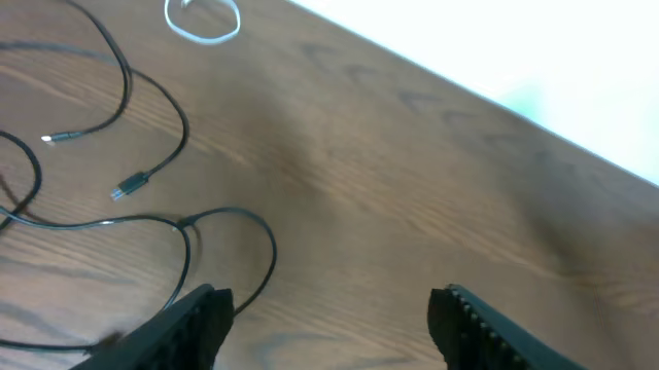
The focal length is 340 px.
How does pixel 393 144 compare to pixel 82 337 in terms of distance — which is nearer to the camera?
pixel 82 337

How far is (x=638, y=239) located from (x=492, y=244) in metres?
0.427

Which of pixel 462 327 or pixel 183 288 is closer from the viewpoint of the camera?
pixel 462 327

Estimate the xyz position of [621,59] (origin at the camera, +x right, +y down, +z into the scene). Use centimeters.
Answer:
(50.5, -22.1, 57.8)

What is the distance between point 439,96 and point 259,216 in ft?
1.429

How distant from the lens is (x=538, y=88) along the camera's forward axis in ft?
2.180

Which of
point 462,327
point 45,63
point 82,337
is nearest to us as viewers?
point 462,327

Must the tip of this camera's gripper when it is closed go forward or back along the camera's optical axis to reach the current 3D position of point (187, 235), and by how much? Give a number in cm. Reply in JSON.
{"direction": "forward", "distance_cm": 30.8}

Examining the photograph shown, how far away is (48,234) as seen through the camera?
1.158ft

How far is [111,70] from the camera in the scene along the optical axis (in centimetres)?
44.3

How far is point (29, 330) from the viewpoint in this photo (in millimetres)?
321

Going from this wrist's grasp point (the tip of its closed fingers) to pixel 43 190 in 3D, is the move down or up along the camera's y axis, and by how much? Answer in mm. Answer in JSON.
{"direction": "up", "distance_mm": 28}

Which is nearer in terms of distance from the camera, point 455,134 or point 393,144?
point 393,144

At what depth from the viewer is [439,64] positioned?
66.3 cm

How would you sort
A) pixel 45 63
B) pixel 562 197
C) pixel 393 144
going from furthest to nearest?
pixel 562 197
pixel 393 144
pixel 45 63

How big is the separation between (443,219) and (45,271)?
1.721 feet

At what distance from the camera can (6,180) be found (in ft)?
1.171

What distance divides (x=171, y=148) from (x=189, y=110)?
0.064 m

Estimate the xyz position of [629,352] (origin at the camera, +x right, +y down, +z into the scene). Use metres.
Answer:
(0.532, 0.298, 0.593)

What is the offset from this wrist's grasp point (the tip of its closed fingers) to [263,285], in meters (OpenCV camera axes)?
(-0.084, 0.090, 0.317)

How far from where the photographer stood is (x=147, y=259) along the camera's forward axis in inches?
14.89

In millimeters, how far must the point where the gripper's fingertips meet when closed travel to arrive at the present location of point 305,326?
350

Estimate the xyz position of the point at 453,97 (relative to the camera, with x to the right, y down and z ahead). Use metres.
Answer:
(0.247, -0.179, 0.677)

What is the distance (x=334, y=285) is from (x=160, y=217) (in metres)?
0.234

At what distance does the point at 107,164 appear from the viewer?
0.399 metres

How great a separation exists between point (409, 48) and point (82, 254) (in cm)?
61.5

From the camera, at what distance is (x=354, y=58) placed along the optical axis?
61.6 cm
